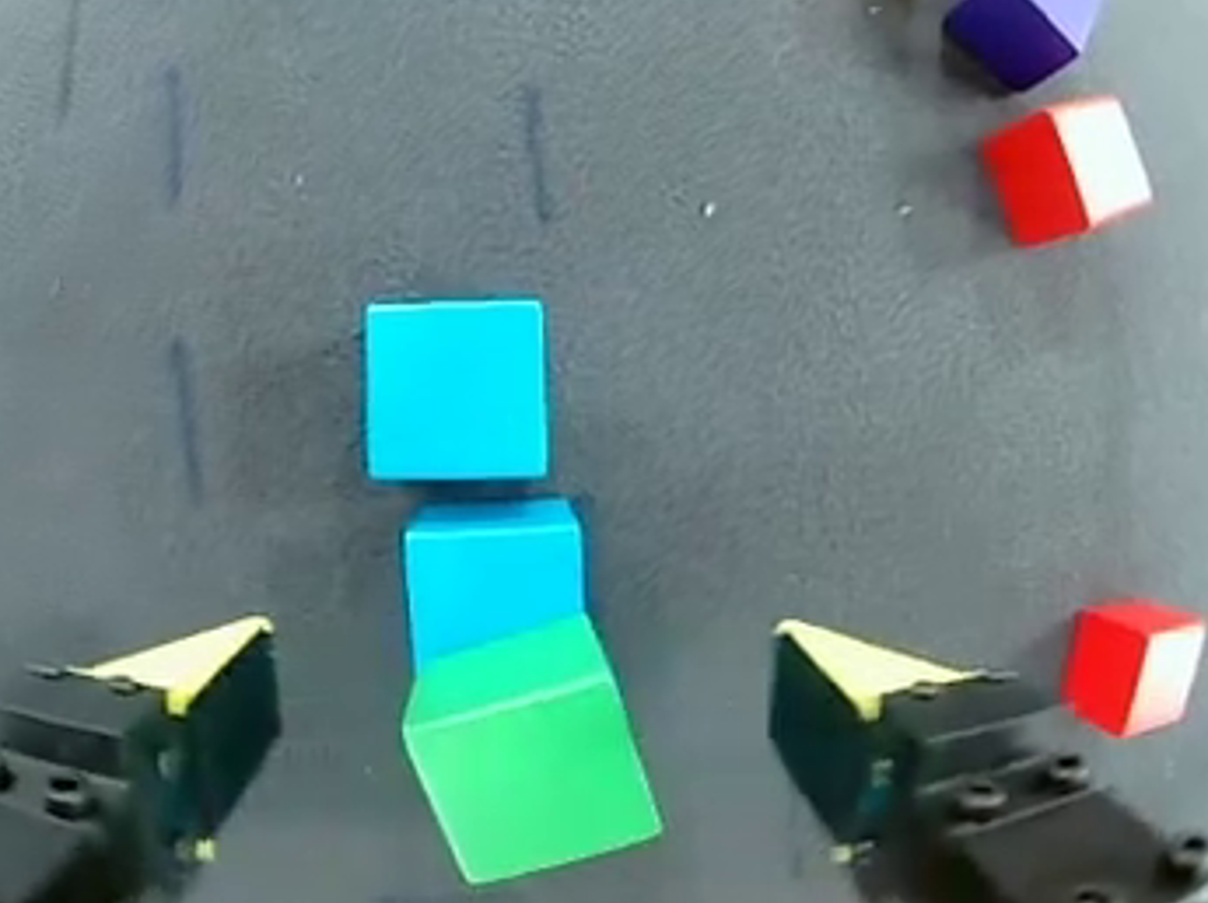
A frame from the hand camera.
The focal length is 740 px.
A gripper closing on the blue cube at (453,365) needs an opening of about 3.0cm.
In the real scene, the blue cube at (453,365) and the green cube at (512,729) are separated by 5.9cm, point to point.
